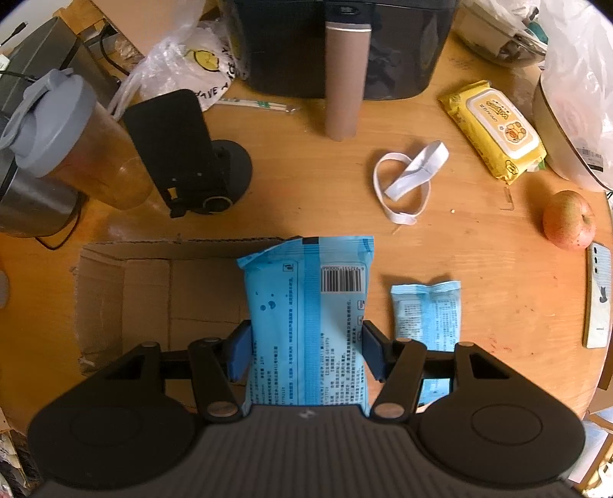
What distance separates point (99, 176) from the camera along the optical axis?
0.20 m

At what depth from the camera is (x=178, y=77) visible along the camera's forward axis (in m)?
0.24

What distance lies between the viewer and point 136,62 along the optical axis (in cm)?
31.9

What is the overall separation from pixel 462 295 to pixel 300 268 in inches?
8.81

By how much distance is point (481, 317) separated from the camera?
26.3 centimetres

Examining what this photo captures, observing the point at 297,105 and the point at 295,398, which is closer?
the point at 295,398

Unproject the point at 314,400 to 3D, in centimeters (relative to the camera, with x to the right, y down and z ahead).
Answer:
(0.4, 6.4, 11.7)

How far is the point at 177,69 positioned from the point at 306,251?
0.877 feet

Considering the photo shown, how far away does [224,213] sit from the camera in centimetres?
29.0

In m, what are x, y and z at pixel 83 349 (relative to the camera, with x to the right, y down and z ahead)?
(-0.216, 0.087, 0.204)

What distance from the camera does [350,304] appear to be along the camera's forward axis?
12.2 cm

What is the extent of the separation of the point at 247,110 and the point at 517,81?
0.46 meters

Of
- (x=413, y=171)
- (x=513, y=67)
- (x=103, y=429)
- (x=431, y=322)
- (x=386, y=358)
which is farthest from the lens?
(x=513, y=67)

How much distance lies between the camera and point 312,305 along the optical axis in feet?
0.40

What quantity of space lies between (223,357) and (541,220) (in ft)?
1.30

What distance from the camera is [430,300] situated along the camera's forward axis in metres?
0.25

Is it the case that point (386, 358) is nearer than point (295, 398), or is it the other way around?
point (386, 358)

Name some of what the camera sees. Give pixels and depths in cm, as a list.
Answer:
- empty open cardboard box [126,298]: 27.4 cm
- blue wipes pack [306,306]: 12.3 cm
